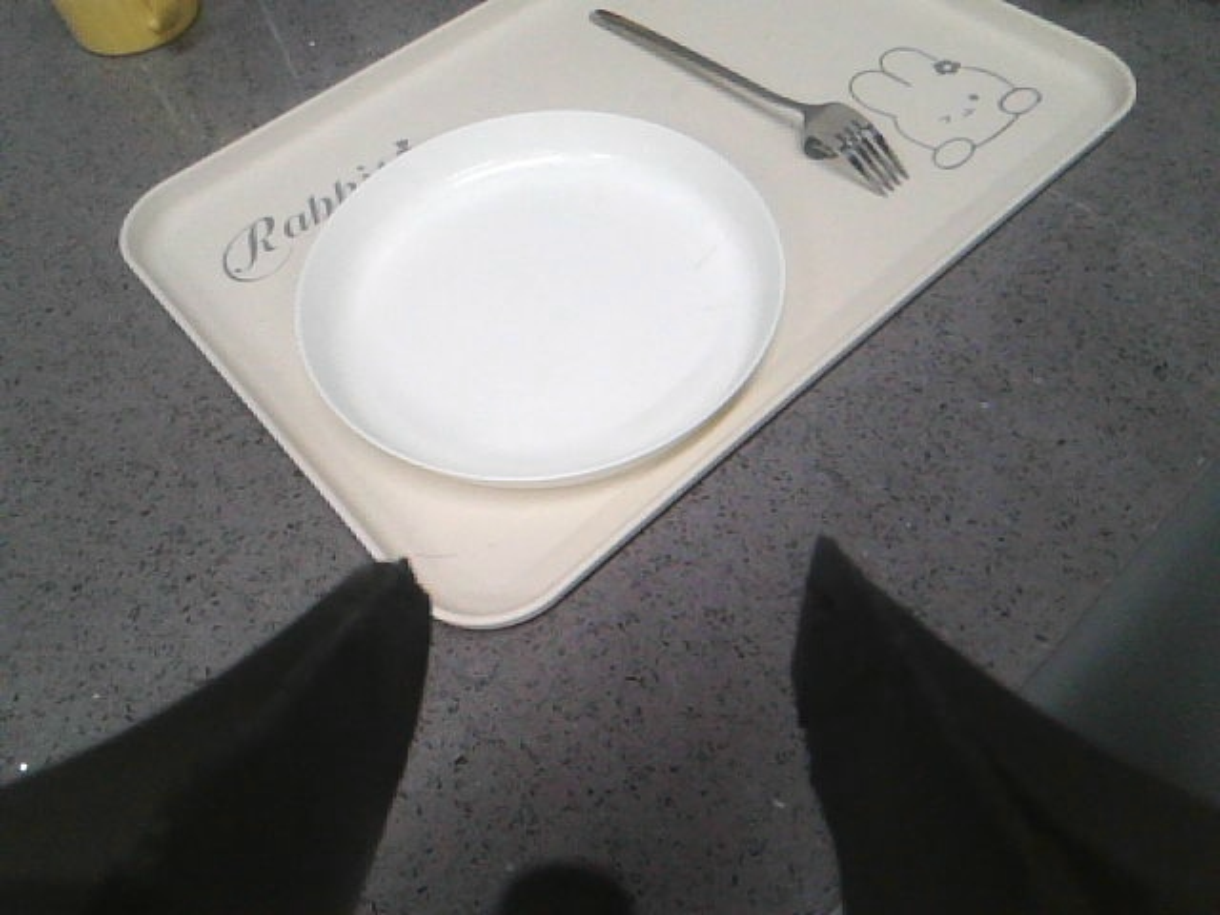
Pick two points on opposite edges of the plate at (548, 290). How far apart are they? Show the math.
True size ~ 18.2 cm
Opposite edges: (298, 298), (782, 298)
Size in the image = 782 - 298 = 484 px
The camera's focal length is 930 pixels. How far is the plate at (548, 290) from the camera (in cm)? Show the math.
Distance from the camera = focal length * true size / size in the image = 930 * 18.2 / 484 = 35.0 cm
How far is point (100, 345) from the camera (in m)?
0.376
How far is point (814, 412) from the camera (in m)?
0.333
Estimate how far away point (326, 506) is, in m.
0.326
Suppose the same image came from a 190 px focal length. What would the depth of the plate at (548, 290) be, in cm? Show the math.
Distance from the camera = focal length * true size / size in the image = 190 * 18.2 / 484 = 7.1 cm
